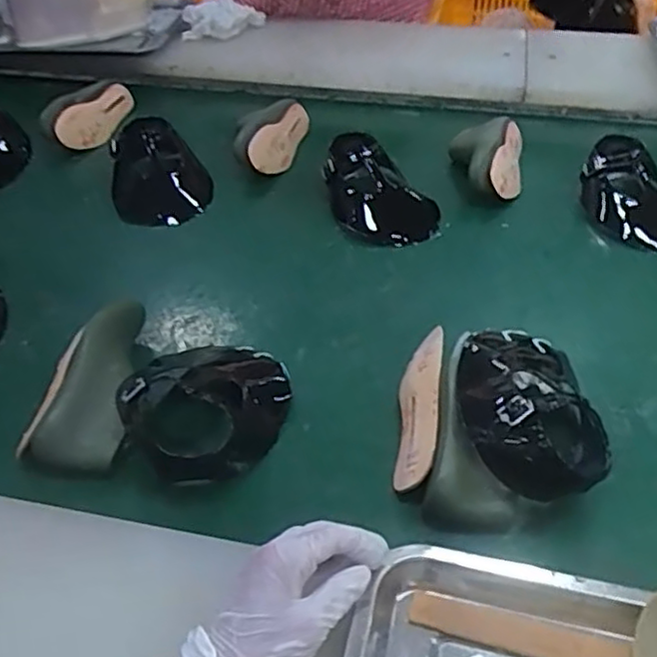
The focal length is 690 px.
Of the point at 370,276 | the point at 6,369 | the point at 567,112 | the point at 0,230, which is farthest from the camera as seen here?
the point at 567,112

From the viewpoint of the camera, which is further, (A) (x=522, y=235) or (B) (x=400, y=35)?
(B) (x=400, y=35)

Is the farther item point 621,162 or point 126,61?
point 126,61

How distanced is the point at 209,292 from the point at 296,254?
12.5cm

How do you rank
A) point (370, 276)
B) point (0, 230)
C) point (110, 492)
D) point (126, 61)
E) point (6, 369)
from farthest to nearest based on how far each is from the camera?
point (126, 61) → point (0, 230) → point (370, 276) → point (6, 369) → point (110, 492)

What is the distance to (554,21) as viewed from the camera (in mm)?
1399

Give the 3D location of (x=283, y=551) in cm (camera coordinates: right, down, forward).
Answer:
(-2.7, 13.5, 41.9)

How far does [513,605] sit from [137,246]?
64.2cm

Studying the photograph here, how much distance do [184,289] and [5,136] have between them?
49.6 cm

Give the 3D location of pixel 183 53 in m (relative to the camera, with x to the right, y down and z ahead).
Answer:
(-0.278, -0.526, 1.326)

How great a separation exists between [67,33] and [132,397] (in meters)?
0.978

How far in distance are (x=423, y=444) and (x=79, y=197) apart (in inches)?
26.05

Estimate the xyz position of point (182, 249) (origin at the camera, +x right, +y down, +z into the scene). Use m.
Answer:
(-0.188, -0.102, 0.891)

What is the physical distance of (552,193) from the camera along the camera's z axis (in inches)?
37.31

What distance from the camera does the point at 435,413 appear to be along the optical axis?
596mm

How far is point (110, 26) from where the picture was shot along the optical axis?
1.308m

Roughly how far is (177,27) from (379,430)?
40.74 inches

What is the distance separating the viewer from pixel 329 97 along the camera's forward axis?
1.211 m

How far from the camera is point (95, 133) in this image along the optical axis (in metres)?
1.114

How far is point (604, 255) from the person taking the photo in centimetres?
84.7

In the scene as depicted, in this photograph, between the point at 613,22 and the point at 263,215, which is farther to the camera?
the point at 613,22

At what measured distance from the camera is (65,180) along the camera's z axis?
1045 mm

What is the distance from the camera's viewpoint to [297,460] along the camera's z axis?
0.617 metres
